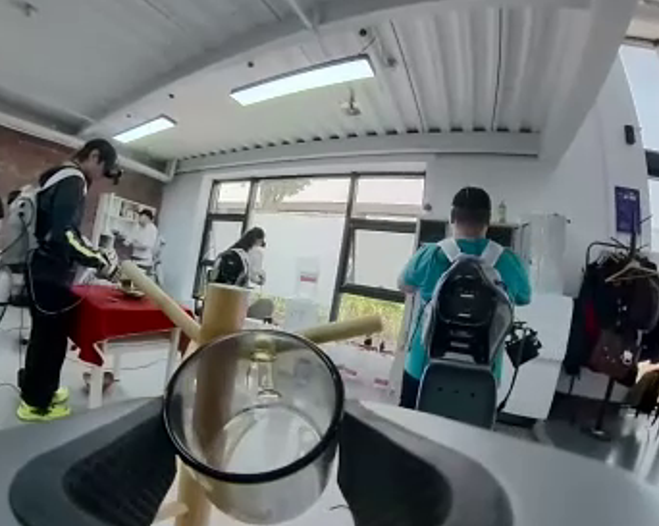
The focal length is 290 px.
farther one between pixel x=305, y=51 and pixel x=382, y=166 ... Pixel x=382, y=166
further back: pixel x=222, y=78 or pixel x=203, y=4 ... Pixel x=222, y=78
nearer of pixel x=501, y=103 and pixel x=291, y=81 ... Pixel x=291, y=81
